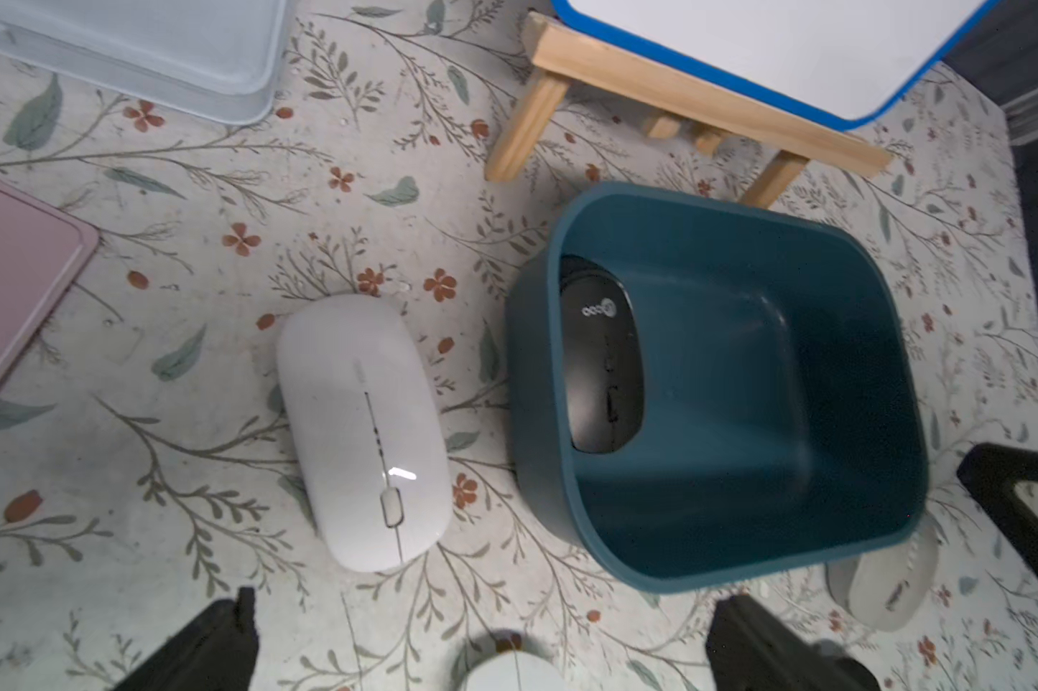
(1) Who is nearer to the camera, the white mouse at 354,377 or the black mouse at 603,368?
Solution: The white mouse is nearer the lens.
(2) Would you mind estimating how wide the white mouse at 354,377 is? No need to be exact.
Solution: 56 mm
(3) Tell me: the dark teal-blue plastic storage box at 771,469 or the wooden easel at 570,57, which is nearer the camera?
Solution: The nearer one is the wooden easel.
